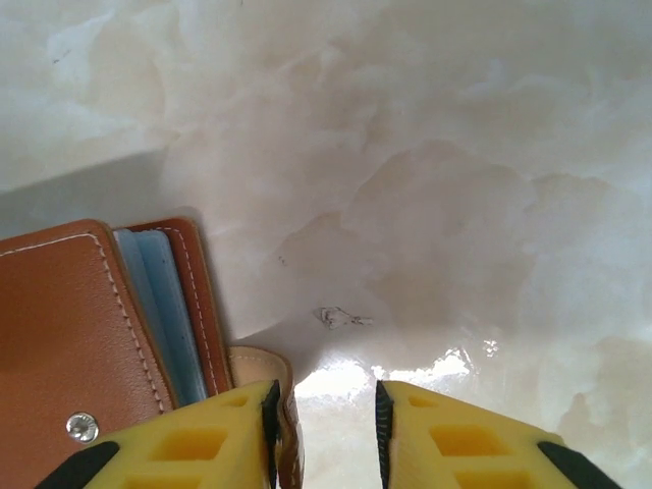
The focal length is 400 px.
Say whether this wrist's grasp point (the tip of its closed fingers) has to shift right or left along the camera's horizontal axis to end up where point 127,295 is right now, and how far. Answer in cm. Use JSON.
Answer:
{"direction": "left", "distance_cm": 4.5}

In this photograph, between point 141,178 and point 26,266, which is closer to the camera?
point 26,266

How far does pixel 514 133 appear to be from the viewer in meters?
0.102

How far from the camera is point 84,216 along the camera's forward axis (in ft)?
0.380

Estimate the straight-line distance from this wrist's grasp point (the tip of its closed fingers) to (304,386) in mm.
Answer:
29

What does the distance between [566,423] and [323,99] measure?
11.6 cm

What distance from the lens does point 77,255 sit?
0.087m

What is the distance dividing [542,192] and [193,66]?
9.8cm

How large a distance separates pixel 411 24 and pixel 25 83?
0.105 metres

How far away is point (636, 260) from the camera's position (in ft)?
0.348

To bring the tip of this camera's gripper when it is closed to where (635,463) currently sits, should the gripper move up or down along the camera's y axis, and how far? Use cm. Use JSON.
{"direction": "down", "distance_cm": 2.8}

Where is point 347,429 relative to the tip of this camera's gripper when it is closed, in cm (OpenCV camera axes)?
(0.6, 2.0, 2.9)

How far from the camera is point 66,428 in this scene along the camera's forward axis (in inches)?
3.91

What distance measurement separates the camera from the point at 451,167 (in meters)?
0.105

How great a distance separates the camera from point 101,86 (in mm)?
108

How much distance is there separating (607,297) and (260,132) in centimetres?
10.5

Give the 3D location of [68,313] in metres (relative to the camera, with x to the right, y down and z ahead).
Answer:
(-0.058, 0.015, 0.090)

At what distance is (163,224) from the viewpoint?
11.3 centimetres

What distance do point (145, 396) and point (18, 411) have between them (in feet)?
0.113

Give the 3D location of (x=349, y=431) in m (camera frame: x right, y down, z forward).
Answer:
(0.007, 0.056, 0.123)

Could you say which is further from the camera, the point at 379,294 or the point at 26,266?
the point at 379,294

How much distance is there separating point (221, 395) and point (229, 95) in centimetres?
7.5

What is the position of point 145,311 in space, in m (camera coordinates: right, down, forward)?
(-0.044, 0.015, 0.097)

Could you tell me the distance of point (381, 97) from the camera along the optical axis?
4.06 inches
